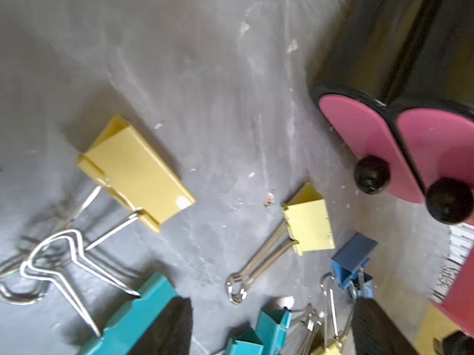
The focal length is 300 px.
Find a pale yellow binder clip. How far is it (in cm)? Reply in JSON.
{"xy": [302, 234], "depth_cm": 24.6}
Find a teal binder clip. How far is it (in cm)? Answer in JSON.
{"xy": [272, 323], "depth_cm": 23.9}
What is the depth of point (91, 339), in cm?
14.9
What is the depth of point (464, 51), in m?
0.153
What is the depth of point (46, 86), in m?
0.118
